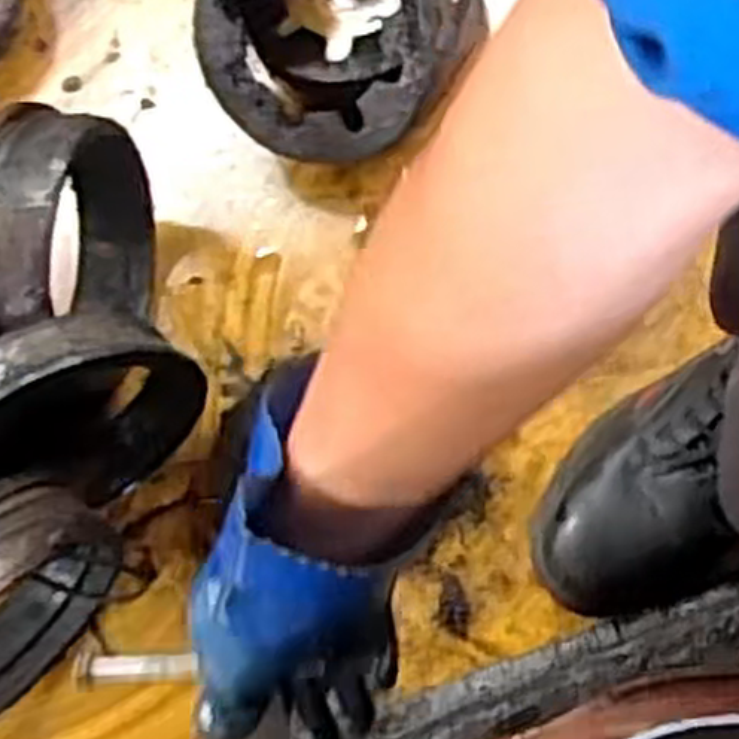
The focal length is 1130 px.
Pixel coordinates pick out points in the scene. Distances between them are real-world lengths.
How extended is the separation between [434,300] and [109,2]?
68.3 cm

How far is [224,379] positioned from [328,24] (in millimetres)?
293

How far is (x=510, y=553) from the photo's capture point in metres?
0.723

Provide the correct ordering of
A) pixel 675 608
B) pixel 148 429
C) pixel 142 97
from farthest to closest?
1. pixel 142 97
2. pixel 148 429
3. pixel 675 608

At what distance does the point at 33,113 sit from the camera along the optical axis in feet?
2.341

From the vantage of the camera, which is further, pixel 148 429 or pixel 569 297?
pixel 148 429

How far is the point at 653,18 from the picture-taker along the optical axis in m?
0.214

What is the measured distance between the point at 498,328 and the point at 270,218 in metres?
0.548

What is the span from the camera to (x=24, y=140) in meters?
0.684

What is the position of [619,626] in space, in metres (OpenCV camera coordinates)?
(0.154, 0.159, 0.681)

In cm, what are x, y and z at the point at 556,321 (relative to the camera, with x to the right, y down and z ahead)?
(5.4, -1.4, 31.9)

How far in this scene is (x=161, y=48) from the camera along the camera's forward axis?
2.896 ft

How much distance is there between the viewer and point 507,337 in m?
0.327

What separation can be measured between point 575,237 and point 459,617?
1.551 ft

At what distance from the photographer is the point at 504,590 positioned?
0.718 meters

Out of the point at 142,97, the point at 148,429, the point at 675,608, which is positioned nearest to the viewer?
the point at 675,608

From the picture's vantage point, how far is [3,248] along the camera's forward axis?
0.660 meters

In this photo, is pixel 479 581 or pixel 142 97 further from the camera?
pixel 142 97

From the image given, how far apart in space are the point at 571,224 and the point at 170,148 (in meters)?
0.636

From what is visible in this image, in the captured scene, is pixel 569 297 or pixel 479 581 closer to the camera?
pixel 569 297

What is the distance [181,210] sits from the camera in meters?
0.879

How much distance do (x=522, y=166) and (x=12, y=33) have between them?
0.743 m

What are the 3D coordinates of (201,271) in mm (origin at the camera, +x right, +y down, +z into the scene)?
(-114, -69, 825)
